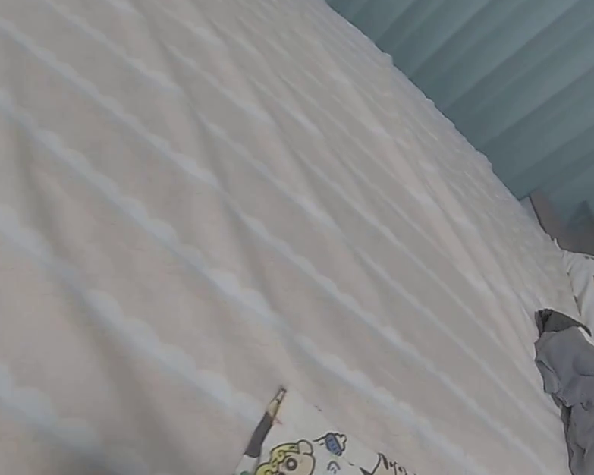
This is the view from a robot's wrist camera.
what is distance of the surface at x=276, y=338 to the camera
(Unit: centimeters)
29.2 cm
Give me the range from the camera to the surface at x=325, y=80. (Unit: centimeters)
66.3 cm
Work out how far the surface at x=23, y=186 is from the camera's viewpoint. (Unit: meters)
0.235 m
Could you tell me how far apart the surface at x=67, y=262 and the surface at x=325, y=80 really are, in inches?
21.7 in
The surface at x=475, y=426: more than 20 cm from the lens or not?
Yep
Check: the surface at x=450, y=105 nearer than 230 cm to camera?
Yep
